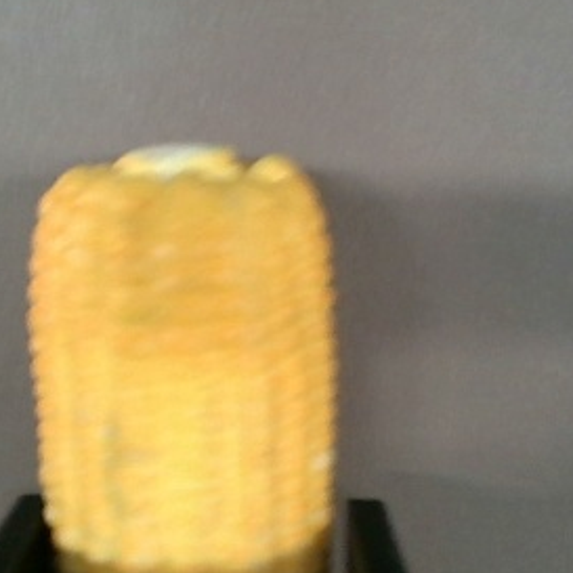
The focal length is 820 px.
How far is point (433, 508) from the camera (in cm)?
17.0
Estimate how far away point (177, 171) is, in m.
0.129
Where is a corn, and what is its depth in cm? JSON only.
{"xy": [179, 324], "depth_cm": 12.0}
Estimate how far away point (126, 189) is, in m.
0.124
